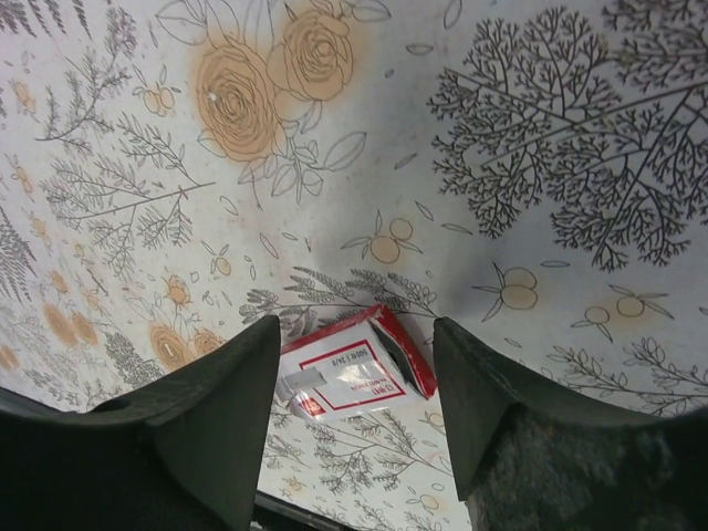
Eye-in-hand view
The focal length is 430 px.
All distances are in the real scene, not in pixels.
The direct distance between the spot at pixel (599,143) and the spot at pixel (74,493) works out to 124 millimeters.
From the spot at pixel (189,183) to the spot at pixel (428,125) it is 115 millimeters.
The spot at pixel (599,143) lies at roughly 108 millimeters from the camera.
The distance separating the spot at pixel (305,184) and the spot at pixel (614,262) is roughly 103 millimeters.
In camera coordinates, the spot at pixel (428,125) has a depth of 128 millimeters.
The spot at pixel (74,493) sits 47 millimeters from the camera.
